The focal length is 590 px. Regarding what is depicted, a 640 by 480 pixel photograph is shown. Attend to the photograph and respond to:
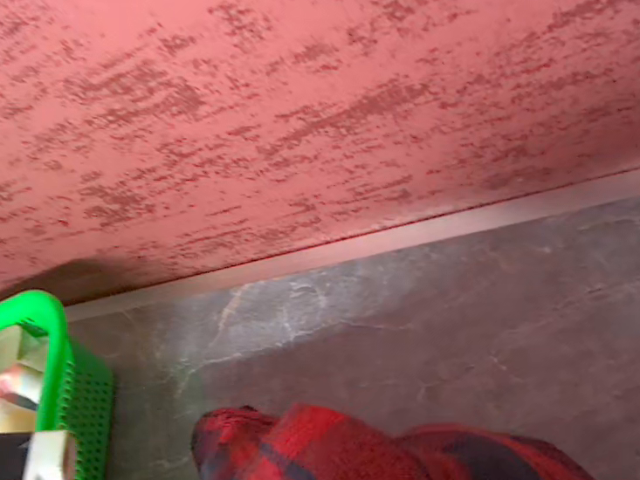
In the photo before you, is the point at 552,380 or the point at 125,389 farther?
the point at 125,389

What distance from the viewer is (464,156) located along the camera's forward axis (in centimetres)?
40.6

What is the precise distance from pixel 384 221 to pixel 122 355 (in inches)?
11.54

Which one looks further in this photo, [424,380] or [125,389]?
[125,389]

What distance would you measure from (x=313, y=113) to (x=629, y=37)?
18.1 cm

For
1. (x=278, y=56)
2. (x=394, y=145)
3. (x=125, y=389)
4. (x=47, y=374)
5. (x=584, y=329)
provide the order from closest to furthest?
(x=278, y=56)
(x=584, y=329)
(x=394, y=145)
(x=47, y=374)
(x=125, y=389)

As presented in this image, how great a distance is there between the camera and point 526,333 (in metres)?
0.38

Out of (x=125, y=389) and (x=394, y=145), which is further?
(x=125, y=389)

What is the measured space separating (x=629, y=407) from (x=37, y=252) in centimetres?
52.5

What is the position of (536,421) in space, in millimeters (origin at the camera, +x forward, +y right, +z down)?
(354, 133, 105)

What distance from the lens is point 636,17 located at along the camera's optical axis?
30.1cm

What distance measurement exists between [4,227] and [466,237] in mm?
406

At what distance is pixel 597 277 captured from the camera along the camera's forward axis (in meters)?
0.37

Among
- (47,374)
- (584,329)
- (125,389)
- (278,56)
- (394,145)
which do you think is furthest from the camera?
(125,389)

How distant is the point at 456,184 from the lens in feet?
1.43

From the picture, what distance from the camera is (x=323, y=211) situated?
482 millimetres

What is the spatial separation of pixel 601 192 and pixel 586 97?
0.246 feet

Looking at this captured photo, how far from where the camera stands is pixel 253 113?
383mm

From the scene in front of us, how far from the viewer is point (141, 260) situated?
58.3cm

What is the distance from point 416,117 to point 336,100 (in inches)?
2.04

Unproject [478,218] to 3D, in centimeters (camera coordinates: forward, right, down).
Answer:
(43.5, 11.7, -1.4)

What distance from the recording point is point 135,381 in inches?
21.88

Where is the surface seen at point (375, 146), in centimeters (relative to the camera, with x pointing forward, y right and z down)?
(40.2, 3.8, -5.8)
